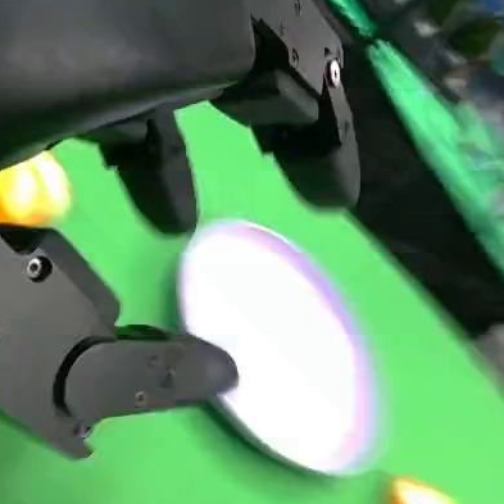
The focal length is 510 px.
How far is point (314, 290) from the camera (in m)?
0.459
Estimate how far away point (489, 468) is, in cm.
51.6
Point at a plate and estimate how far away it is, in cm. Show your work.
Location: (277, 341)
Opposite edges: (226, 221), (332, 474)
Size in the image = sqrt((332 - 226)**2 + (474 - 221)**2) = 274 px
Real size ~ 19.6 cm
Depth = focal length * real size / size in the image = 510 * 19.6 / 274 = 36.5 cm
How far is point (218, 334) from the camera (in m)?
0.342
